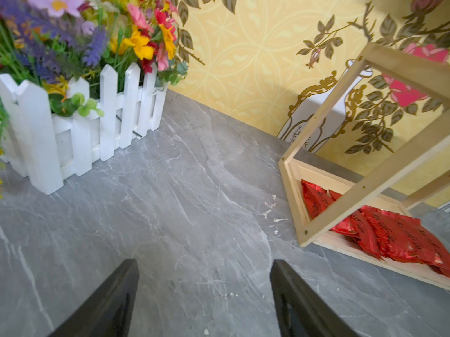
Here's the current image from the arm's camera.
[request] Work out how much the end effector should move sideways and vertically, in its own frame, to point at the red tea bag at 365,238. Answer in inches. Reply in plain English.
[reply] Move the gripper 9.2 inches to the right and 4.8 inches down.
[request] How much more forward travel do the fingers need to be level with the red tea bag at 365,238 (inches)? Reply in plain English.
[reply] 5.2 inches more.
